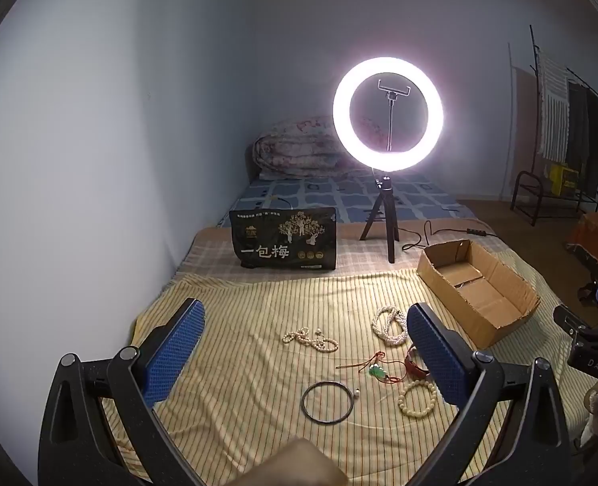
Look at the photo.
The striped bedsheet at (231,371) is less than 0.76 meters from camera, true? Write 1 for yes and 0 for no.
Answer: 1
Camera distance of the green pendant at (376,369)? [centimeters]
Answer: 32.8
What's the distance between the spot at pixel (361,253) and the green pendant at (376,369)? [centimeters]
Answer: 33.7
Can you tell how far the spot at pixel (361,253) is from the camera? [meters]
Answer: 0.618
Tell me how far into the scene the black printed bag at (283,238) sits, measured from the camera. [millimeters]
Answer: 549
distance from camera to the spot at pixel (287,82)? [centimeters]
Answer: 145.7
